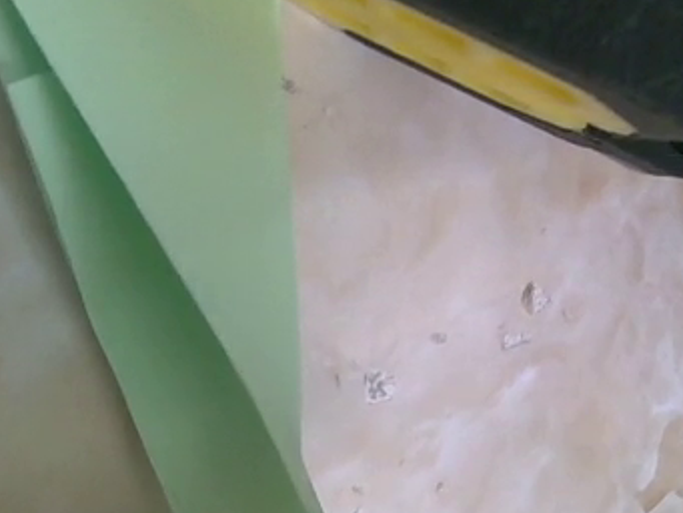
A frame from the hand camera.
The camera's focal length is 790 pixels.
point <563, 175> camera depth: 0.164 m
point <555, 403> vs point <305, 469> farther: point <555, 403>
nearer the camera, point <345, 343> or point <117, 337>: point <117, 337>
